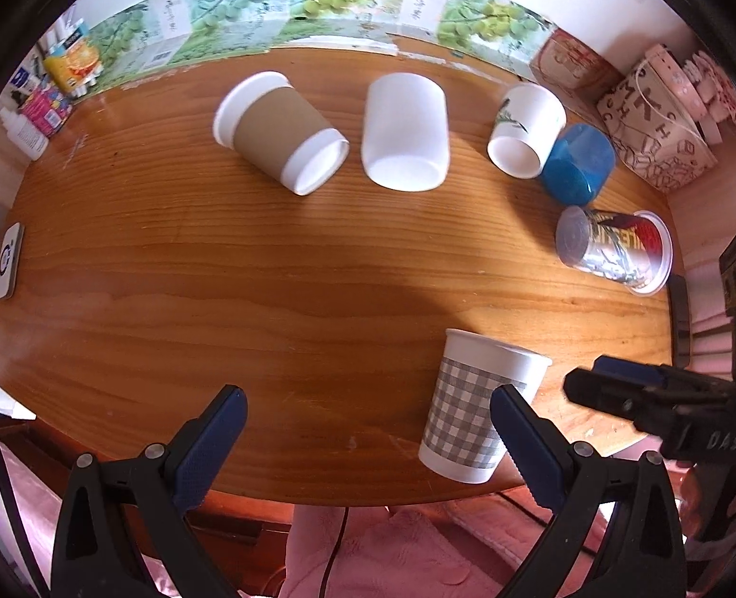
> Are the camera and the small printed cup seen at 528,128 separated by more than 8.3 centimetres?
Yes
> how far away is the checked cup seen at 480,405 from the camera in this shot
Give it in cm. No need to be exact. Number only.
15
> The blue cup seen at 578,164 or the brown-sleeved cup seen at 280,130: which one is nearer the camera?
brown-sleeved cup
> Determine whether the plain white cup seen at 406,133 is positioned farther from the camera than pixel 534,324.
No
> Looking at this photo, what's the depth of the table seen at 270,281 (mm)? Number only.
197
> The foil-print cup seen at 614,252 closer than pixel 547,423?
No
